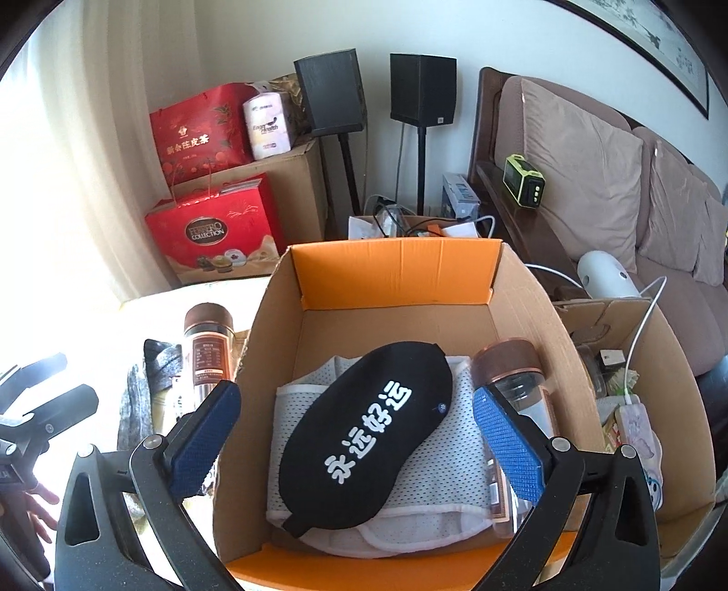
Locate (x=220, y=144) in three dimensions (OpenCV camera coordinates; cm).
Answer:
(-30.9, -35.8, 50.7)

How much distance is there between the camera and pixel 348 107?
55.9cm

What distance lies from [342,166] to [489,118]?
0.534 m

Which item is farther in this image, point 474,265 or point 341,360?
point 474,265

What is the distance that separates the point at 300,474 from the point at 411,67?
2.767ft

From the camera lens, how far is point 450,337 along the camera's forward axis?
0.995ft

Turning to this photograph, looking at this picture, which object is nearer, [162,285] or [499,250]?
[499,250]

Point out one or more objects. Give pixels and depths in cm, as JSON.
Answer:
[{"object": "cardboard box", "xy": [396, 277], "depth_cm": 31.0}, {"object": "eye mask", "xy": [369, 437], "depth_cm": 19.8}]

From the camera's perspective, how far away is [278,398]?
22.8cm

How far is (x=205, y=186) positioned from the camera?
56.2 cm

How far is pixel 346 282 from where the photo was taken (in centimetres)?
31.5

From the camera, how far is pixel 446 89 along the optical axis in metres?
0.586

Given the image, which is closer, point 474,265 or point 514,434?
point 514,434

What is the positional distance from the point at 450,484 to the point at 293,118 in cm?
79.1

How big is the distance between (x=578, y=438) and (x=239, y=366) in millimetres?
269

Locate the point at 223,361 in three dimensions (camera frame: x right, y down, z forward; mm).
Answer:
(-129, 57, 245)

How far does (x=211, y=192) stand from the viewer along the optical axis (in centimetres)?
53.2

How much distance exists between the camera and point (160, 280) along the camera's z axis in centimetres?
53.3
